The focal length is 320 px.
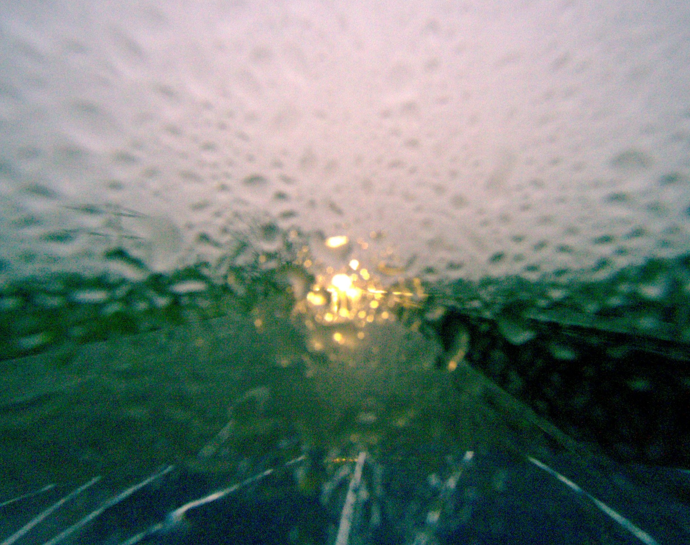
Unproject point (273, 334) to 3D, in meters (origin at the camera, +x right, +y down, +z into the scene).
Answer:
(-2.81, 2.48, 12.70)

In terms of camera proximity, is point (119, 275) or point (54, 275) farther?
point (119, 275)

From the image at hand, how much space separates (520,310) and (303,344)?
20.6 feet

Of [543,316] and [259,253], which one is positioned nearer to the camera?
[543,316]

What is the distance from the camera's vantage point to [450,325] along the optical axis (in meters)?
12.9

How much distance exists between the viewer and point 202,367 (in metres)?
7.39

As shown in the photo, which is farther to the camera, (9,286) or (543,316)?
(9,286)

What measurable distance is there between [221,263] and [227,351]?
154 feet

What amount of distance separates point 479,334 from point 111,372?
33.8 feet

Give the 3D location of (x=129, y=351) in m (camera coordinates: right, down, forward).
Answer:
(-6.66, 2.48, 10.15)

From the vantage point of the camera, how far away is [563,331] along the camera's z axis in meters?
6.04

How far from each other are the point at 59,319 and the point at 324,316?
2923cm

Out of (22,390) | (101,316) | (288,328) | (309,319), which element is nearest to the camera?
(22,390)

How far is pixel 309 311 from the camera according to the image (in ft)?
83.5

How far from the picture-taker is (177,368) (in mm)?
7422

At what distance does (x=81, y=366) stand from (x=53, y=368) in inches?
27.7

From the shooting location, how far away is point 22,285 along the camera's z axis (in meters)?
50.9

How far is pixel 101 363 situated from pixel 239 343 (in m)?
3.56

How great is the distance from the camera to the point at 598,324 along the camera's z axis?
423 cm

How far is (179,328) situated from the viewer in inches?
659

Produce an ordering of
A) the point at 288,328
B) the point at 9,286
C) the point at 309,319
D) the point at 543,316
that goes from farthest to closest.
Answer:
the point at 9,286 → the point at 309,319 → the point at 288,328 → the point at 543,316

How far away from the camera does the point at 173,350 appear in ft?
33.4

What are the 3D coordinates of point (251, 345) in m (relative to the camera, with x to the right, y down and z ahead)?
(-2.93, 2.34, 10.20)
